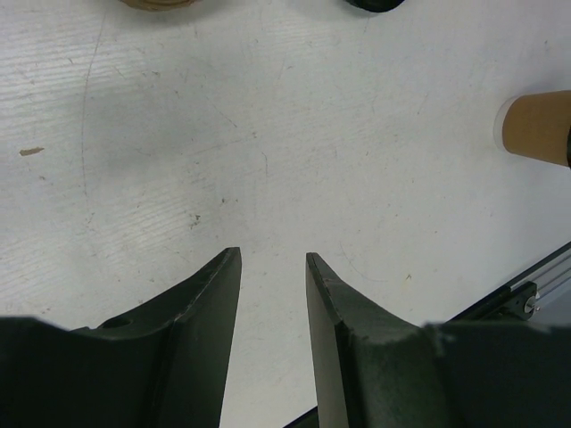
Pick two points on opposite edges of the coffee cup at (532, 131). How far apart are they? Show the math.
Real span: about 7.0 cm
Edge pixels: (532, 94), (532, 158)
Span in pixels = 158 - 94 = 64 px
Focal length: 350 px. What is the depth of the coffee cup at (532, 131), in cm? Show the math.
Depth = focal length * real span / span in pixels = 350 * 7.0 / 64 = 38.3 cm
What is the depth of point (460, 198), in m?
0.41
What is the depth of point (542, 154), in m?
0.36
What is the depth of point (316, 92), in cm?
28.7
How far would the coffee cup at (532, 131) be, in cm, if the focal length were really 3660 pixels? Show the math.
Depth = focal length * real span / span in pixels = 3660 * 7.0 / 64 = 400.3 cm
